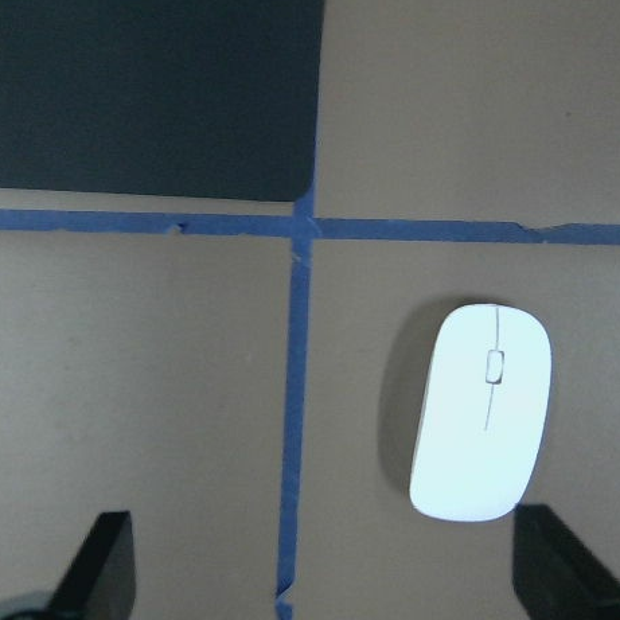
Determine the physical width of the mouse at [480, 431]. ~5.8 cm
